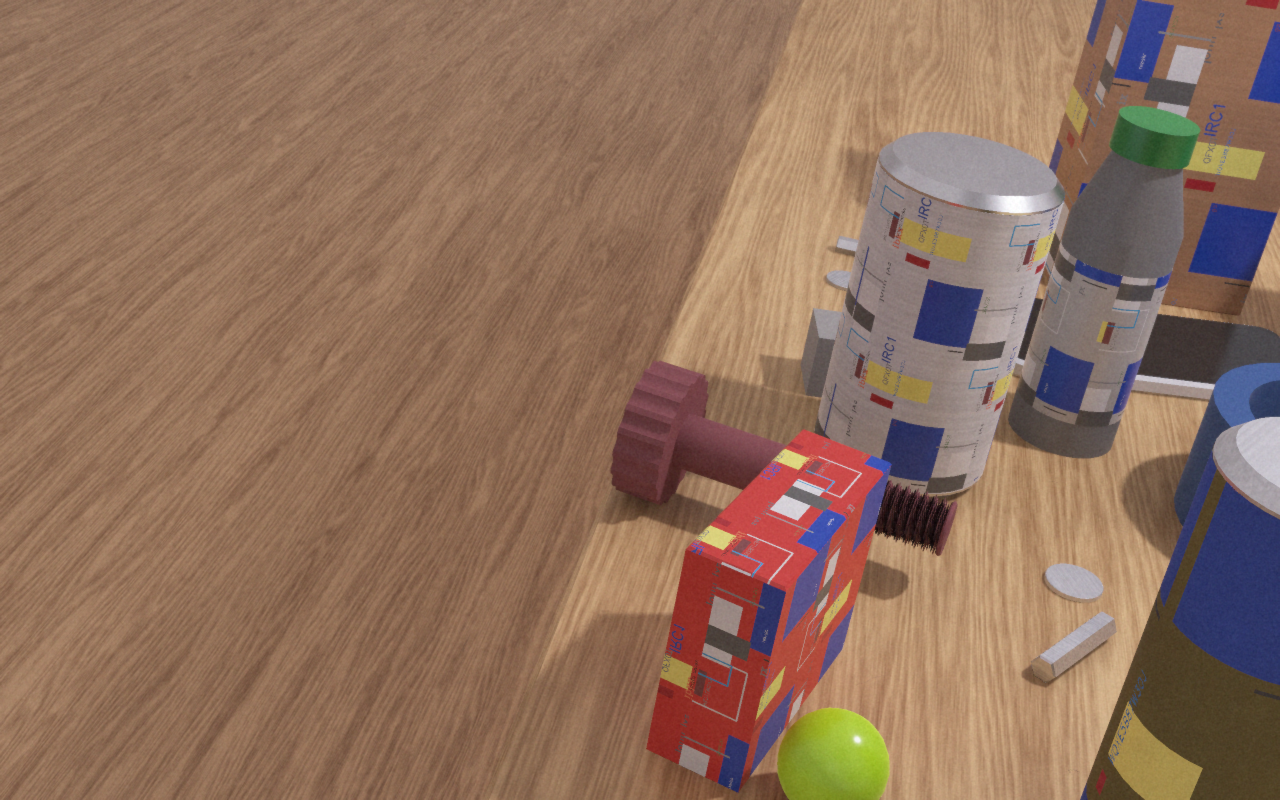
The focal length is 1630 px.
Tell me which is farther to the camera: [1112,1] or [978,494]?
[1112,1]

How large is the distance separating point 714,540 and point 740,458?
0.123 meters

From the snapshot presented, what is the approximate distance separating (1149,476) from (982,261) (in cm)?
14.9

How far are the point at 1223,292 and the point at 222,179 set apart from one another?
5.862ft

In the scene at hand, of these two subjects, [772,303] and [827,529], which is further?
[772,303]

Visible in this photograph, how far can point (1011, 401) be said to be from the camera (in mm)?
684

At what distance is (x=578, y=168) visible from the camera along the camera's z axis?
2.566 m

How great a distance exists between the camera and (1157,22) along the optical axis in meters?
0.730

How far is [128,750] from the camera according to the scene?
1321mm

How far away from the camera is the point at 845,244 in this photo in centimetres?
79.0

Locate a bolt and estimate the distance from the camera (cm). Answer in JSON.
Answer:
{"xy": [730, 455], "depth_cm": 55.4}

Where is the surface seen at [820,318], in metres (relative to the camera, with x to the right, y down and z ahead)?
(0.074, -0.033, 0.664)

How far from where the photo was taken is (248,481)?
5.508ft

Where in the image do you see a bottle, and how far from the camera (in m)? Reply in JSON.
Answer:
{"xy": [1106, 288], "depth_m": 0.614}

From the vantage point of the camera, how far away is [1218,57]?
737 mm

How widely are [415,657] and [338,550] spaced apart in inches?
6.94

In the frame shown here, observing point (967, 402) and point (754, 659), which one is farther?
point (967, 402)

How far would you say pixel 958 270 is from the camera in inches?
21.80

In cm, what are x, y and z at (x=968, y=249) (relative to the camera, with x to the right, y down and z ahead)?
(11.1, -5.1, 55.0)
